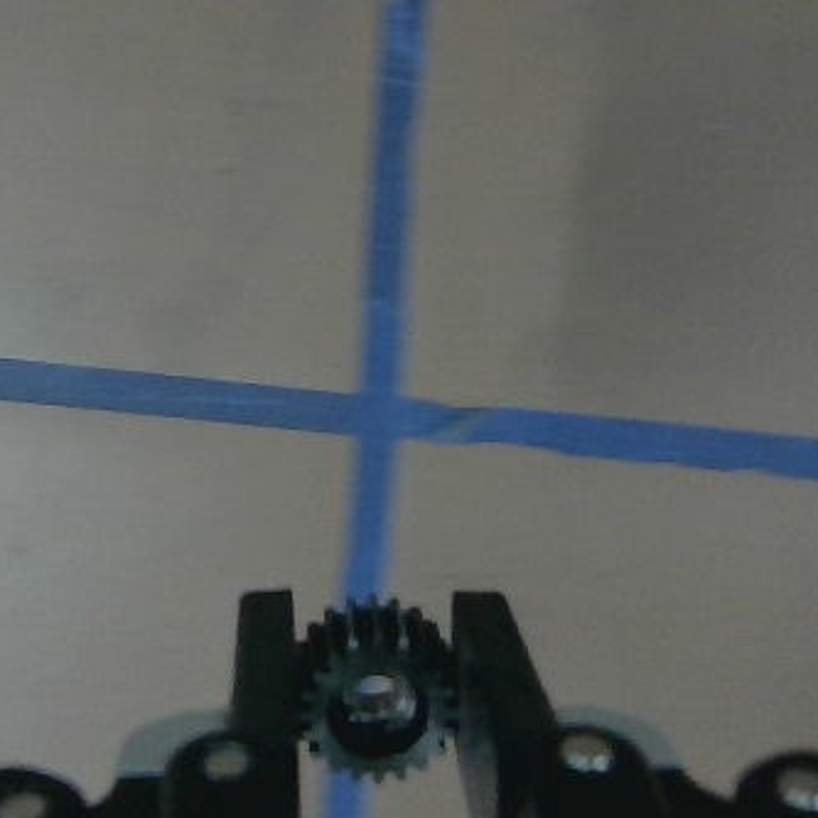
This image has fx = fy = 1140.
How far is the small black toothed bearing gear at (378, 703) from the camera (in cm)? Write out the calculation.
Physical size ~ 2.3 cm
Opposite edges: (378, 603), (378, 779)
Apparent size = 779 - 603 = 176 px
Distance = focal length * physical size / apparent size = 1140 * 2.3 / 176 = 14.9 cm
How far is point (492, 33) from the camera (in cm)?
25.1
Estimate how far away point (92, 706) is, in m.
0.27
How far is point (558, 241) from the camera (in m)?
0.26
